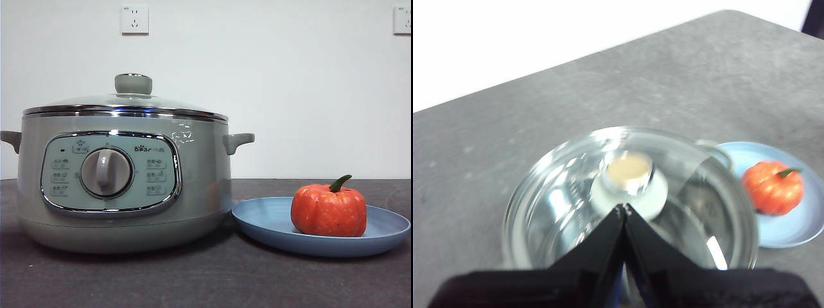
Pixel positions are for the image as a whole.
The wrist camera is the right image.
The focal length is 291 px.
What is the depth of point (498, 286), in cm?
5.3
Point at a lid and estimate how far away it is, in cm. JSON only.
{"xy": [561, 205], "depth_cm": 34.7}
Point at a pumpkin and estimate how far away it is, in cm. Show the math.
Location: (772, 188)
Endpoints: (763, 161), (788, 212)
Span in pixels = √((788 − 763)² + (212 − 161)²) = 57 px
Actual span ≈ 7.9 cm
Depth = focal length × actual span / span in pixels = 291 × 7.9 / 57 = 40.3 cm
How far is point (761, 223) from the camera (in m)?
0.423
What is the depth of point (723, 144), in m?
0.519
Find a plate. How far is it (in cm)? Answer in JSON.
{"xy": [798, 228], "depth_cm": 41.4}
